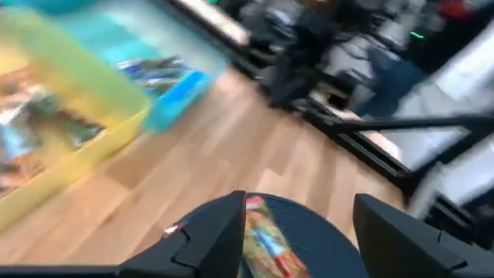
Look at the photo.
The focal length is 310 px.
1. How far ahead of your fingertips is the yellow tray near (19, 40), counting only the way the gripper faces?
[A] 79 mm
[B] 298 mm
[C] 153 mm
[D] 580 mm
[B]
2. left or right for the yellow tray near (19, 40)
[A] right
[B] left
[B]
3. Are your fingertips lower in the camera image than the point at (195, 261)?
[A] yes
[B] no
[B]
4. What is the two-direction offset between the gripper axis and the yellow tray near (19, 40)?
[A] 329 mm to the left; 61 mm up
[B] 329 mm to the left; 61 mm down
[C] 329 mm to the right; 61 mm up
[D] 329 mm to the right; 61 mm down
[A]
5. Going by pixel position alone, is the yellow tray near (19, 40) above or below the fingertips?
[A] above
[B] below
[A]
